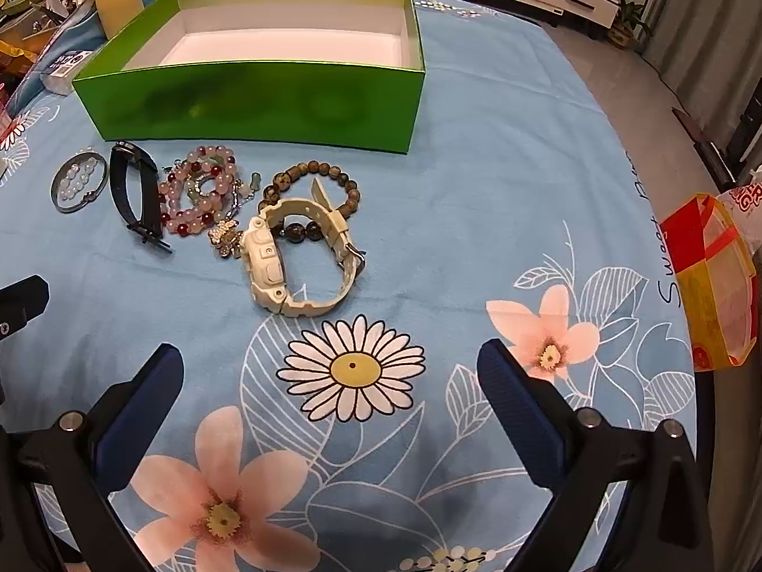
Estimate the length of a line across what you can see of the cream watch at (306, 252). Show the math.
Real size ≈ 6.2 cm
Opposite edges: (250, 287), (348, 228)
Apparent size = sqrt((348 - 250)^2 + (287 - 228)^2) = 114 px
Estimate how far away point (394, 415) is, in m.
0.165
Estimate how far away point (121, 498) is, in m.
0.131
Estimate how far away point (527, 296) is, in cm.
19.9
